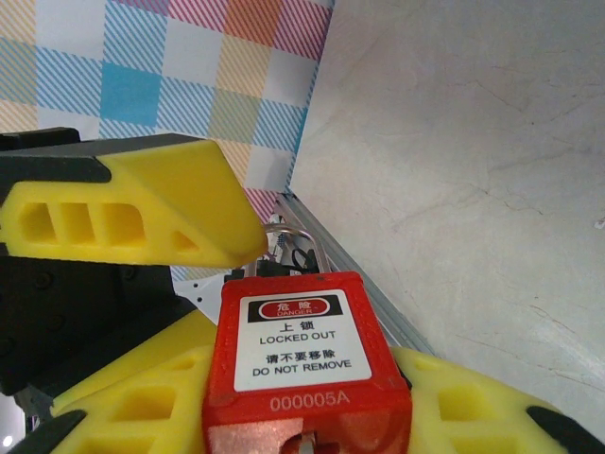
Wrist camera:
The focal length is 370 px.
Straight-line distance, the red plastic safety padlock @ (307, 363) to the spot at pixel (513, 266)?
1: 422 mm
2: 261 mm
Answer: 2
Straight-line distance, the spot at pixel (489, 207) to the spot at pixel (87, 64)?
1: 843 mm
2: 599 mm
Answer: 2
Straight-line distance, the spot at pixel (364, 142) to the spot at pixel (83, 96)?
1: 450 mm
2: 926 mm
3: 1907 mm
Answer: 1
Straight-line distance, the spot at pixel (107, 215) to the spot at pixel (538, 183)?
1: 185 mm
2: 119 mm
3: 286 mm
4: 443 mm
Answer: 3
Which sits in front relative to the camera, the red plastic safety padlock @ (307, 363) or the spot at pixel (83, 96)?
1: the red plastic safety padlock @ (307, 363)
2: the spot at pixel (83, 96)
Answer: 1
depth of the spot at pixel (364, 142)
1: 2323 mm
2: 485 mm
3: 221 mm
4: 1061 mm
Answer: 2
